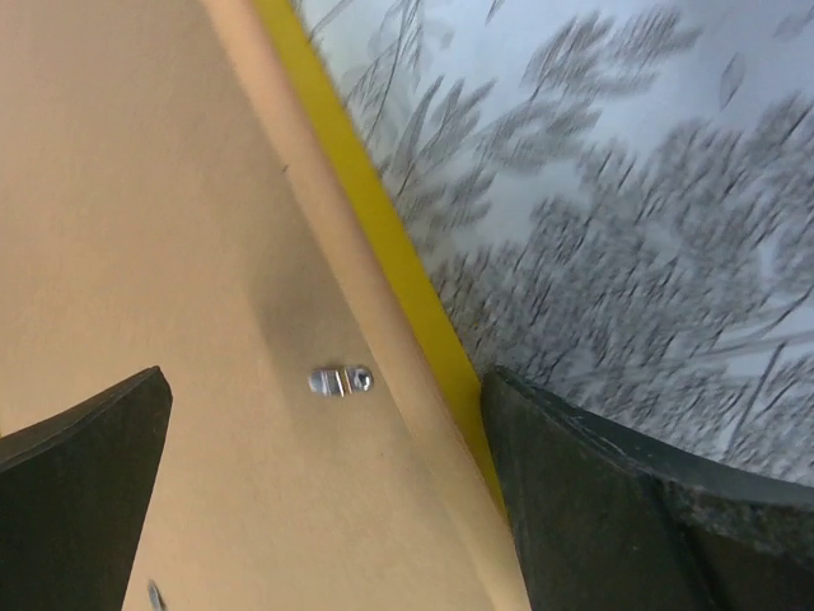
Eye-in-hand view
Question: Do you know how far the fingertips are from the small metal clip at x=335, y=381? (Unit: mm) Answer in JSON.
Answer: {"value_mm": 26}

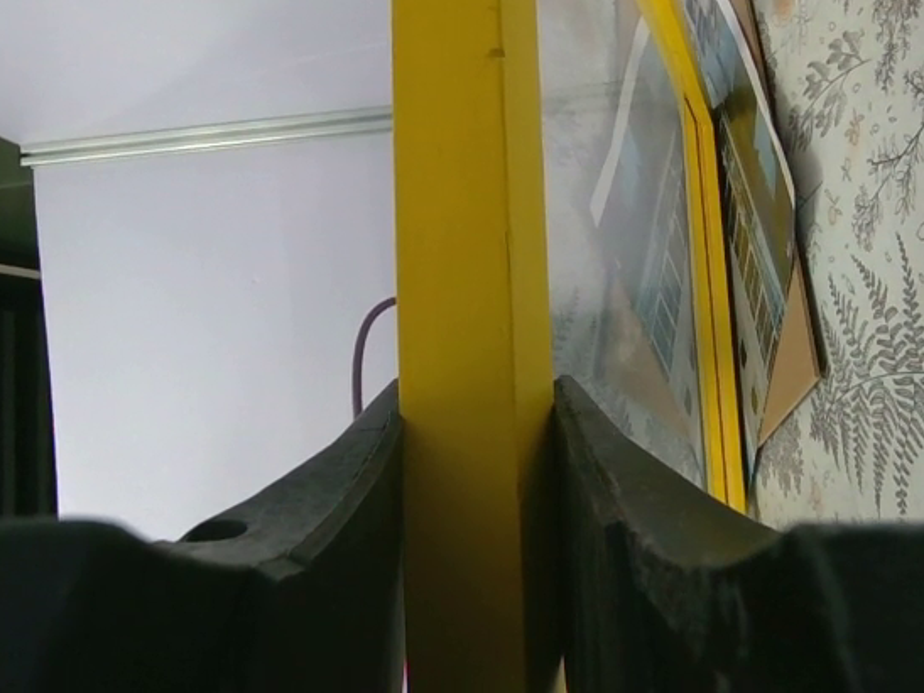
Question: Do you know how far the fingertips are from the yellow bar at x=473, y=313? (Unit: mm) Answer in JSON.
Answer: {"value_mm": 40}

